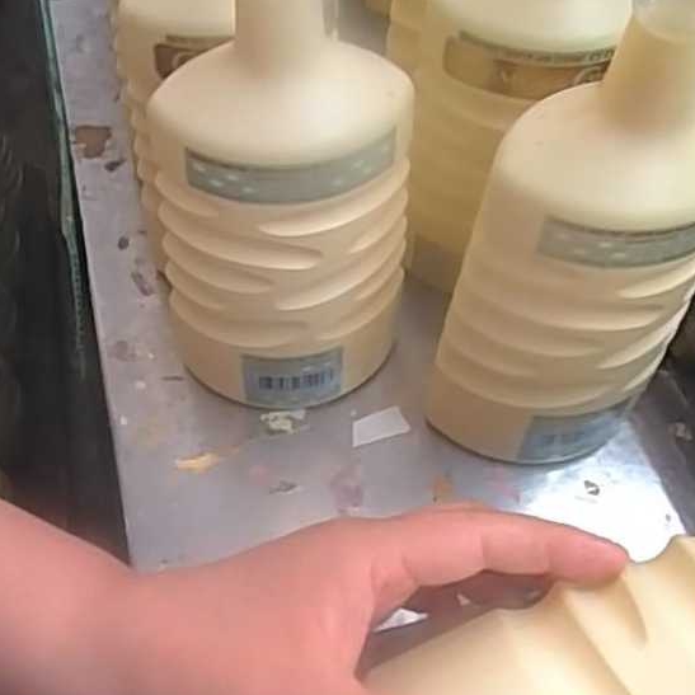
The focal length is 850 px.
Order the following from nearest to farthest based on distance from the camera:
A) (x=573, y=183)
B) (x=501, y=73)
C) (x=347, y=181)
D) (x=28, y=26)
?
1. (x=573, y=183)
2. (x=347, y=181)
3. (x=501, y=73)
4. (x=28, y=26)

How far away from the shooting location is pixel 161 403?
0.43 meters

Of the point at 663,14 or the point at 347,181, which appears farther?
the point at 347,181

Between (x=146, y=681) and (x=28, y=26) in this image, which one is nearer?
(x=146, y=681)

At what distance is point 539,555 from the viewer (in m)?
0.27

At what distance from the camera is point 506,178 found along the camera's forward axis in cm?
29.4

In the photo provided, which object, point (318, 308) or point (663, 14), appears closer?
point (663, 14)

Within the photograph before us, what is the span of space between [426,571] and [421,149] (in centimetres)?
21.6

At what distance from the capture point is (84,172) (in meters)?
0.52

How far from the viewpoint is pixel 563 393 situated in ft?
1.20

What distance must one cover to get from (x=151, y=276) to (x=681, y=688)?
33.6 centimetres

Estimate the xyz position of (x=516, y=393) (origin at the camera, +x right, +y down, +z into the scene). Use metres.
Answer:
(0.072, 0.019, 0.375)

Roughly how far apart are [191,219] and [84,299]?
17.4 cm

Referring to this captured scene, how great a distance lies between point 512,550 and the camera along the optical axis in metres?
0.27

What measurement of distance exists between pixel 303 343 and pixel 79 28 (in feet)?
1.18

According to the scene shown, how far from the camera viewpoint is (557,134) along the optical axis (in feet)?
0.95

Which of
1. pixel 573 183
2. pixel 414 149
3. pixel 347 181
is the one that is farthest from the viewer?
pixel 414 149

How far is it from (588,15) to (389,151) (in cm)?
9.9

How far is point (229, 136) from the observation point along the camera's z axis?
0.29 metres

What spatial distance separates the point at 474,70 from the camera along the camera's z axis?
1.181 ft

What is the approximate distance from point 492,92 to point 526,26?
0.03m

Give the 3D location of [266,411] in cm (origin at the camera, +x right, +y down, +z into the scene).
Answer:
(-4.1, 3.1, 43.0)

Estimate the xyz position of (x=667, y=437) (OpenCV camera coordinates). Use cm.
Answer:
(15.7, 4.3, 43.9)
